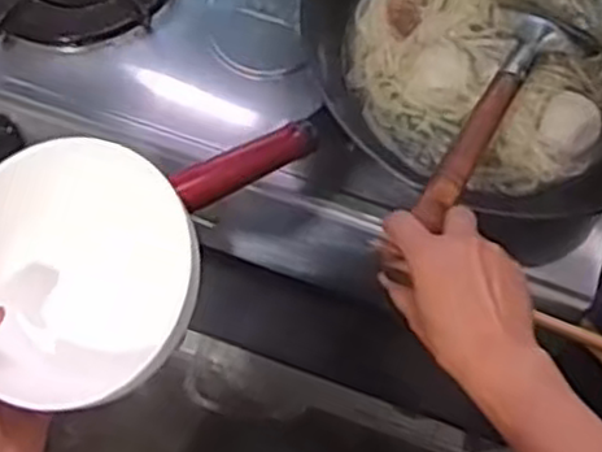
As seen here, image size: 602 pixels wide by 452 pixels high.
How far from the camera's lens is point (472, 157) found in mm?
672

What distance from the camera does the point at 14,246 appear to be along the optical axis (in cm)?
55.6

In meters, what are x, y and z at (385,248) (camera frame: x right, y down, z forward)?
(0.056, 0.014, 0.610)

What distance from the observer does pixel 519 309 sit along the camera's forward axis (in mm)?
576

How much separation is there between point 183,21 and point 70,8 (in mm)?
112

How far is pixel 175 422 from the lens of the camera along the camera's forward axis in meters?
1.516

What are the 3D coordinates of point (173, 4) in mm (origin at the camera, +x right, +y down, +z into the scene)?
(-128, -220, 863)

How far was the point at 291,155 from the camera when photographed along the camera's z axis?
2.225 ft

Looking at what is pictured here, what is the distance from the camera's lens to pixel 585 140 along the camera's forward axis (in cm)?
77.6

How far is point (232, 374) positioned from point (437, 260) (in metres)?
0.836

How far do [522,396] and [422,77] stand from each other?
0.334m

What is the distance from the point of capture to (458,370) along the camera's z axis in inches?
22.28

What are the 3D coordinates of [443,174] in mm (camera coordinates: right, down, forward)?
(102, -39, 662)

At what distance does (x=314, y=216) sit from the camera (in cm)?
88.0

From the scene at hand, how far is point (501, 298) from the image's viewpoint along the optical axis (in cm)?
57.2
